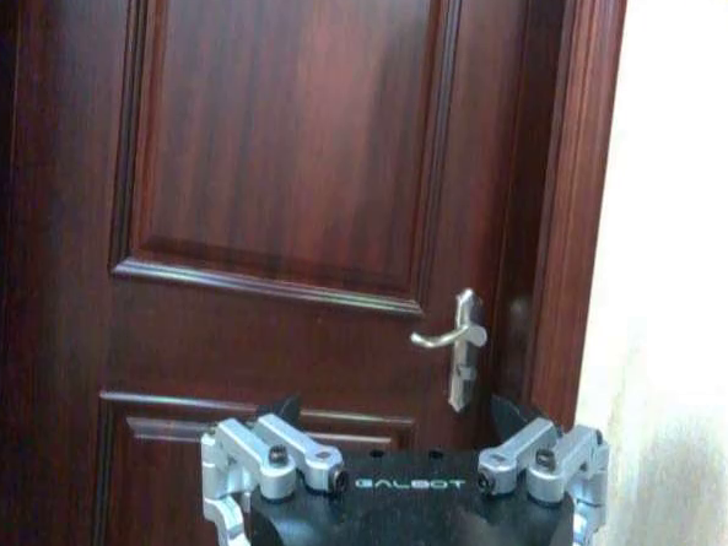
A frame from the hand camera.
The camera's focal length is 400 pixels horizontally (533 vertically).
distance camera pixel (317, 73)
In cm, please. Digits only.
57.1
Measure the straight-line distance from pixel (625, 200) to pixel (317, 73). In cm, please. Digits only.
46.2
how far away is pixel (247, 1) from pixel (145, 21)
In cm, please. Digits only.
13.2
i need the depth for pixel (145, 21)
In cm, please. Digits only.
53.0
